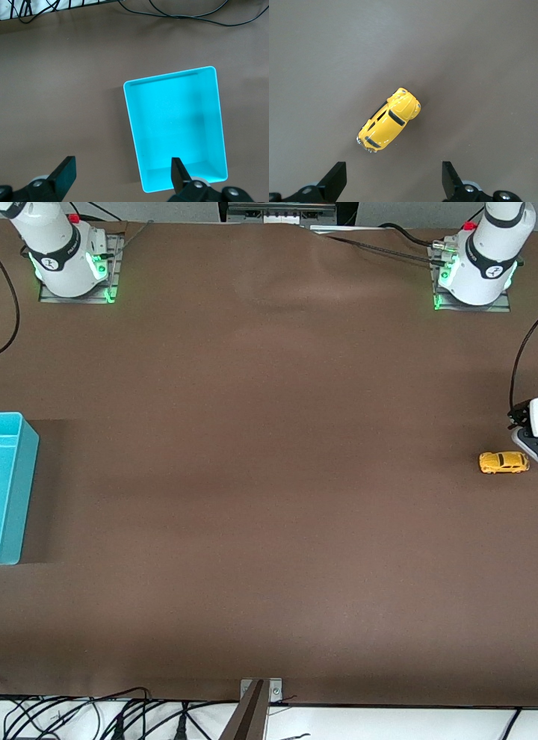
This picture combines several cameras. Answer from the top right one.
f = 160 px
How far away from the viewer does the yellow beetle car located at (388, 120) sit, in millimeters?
223 millimeters
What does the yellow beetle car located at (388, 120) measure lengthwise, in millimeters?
107 millimeters
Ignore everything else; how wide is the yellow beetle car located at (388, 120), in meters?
0.047 meters
